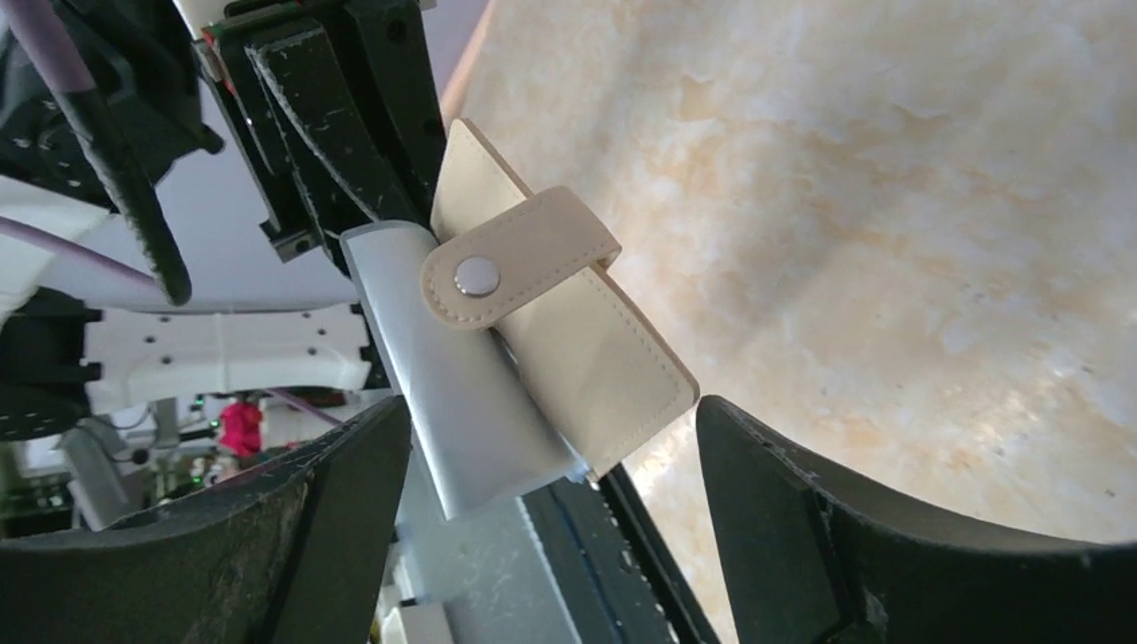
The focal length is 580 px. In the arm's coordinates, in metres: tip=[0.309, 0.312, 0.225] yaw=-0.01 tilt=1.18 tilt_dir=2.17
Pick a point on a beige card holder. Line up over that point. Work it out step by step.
Beige card holder: pixel (609, 383)
Where the gripper would land: (607, 400)
Offset right in the image ≈ 0.002 m
Offset up in the image ≈ 0.005 m
Image right, in the arm's axes = (cos(yaw), sin(yaw)) = (cos(-0.01), sin(-0.01)) = (1.000, -0.010)
Image up, in the arm's axes = (-sin(yaw), cos(yaw)) = (0.010, 1.000)
Move = offset right × image right + offset up × image up = 0.002 × (1.000, -0.010) + 0.005 × (0.010, 1.000) = (0.002, 0.005) m
Goal = tip + move = (0.309, 0.312) + (0.002, 0.005) = (0.311, 0.317) m
Length of the move = √(0.002² + 0.005²) = 0.005 m
Already lined up (within 0.02 m)? 0.005 < 0.02, so yes
